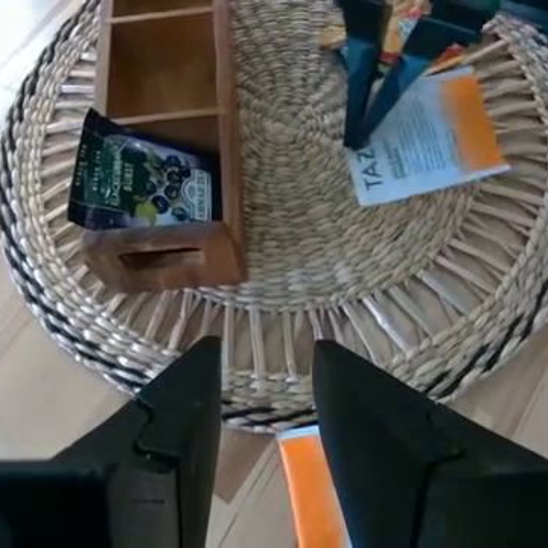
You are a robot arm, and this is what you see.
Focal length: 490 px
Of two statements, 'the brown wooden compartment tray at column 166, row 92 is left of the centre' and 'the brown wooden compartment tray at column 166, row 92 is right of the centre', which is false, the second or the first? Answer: the second
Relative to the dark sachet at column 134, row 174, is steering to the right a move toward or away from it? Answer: away from
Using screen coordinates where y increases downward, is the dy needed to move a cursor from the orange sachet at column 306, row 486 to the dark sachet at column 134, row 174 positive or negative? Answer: negative
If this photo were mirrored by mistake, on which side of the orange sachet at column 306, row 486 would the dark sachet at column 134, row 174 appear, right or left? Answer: right
